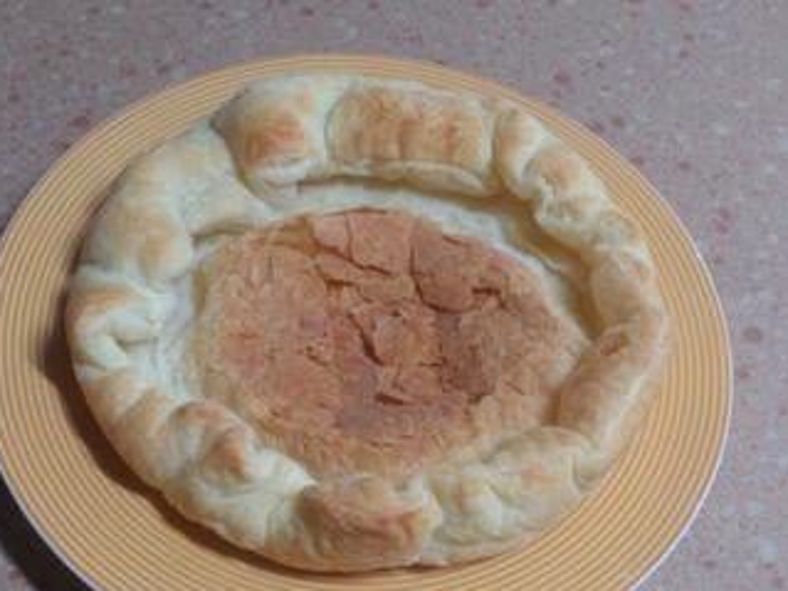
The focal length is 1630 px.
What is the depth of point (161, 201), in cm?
58.0
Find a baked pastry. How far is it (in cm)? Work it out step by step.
Pixel: (366, 322)
Endpoints: (70, 302), (663, 347)
Apparent size = sqrt((663 - 70)^2 + (347 - 302)^2) = 595 px
True size ≈ 21.0 cm
Distance from the camera = focal length * true size / apparent size = 1630 * 21.0 / 595 = 57.5 cm
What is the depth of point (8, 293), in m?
0.582
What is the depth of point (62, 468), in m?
0.548
